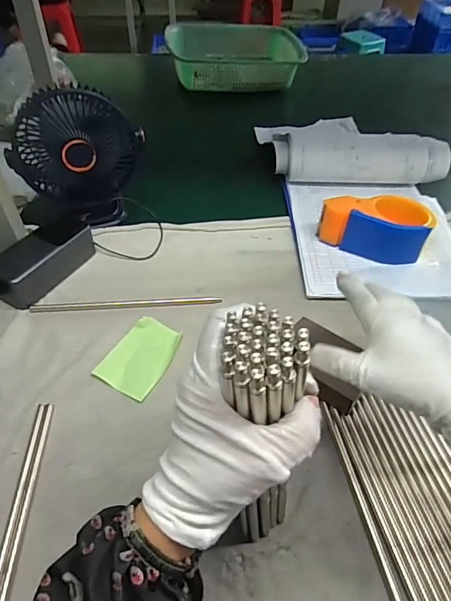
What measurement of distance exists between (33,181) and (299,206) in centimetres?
37.9

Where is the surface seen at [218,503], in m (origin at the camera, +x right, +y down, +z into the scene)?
(-0.004, 0.101, 0.210)

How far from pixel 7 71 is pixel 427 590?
1107 mm

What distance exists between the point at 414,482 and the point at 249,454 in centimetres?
24.6

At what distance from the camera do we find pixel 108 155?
57.3cm

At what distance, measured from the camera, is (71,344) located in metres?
0.47

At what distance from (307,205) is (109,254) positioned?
30.8 centimetres

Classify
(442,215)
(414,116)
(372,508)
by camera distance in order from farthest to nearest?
1. (414,116)
2. (442,215)
3. (372,508)

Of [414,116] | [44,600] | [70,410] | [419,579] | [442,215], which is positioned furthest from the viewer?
[414,116]

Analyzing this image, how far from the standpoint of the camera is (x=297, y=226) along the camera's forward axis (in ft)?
2.02

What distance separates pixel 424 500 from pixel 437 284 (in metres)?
0.28

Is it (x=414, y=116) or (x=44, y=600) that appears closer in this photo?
(x=44, y=600)

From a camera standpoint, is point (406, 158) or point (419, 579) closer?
point (419, 579)

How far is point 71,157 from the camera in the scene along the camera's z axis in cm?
52.6

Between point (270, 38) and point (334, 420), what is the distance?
38.84 inches

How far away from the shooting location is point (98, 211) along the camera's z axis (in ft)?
1.95

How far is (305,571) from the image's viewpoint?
0.33 m

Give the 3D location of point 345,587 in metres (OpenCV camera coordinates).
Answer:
(0.092, 0.219, 0.325)

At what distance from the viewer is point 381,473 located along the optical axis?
14.94 inches

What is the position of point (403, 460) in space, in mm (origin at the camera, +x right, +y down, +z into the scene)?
(164, 147, 389)

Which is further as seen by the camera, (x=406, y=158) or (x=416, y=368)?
(x=406, y=158)

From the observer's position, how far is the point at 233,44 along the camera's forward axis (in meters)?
1.06

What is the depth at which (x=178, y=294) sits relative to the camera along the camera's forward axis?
54.5 cm
